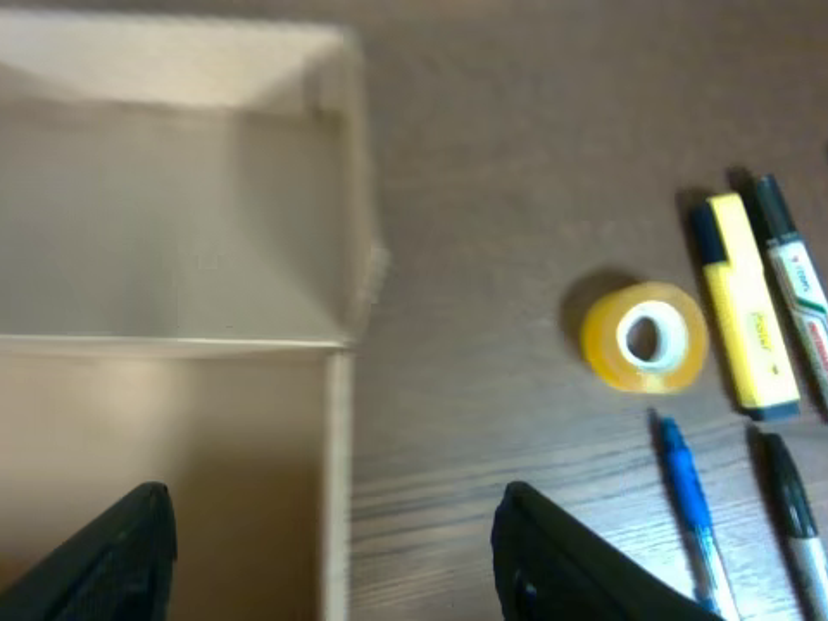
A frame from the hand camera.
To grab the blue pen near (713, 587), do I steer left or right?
Right!

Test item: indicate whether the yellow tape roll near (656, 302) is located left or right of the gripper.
right

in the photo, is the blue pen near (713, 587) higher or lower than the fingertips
The blue pen near (713, 587) is lower in the photo.

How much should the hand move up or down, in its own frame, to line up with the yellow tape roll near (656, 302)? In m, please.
Move the gripper 0.046 m down.

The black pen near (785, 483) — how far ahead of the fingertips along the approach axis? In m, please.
I'd say 0.142 m.

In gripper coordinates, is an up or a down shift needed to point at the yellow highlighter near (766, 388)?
It's down in the gripper's frame.

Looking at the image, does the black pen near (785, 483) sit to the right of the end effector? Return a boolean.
True

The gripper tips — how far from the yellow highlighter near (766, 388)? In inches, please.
11.1 in, roughly.

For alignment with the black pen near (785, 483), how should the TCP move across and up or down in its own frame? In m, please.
Move 0.222 m right and 0.128 m down.

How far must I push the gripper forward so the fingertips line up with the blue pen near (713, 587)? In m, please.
The blue pen near (713, 587) is 0.120 m ahead.

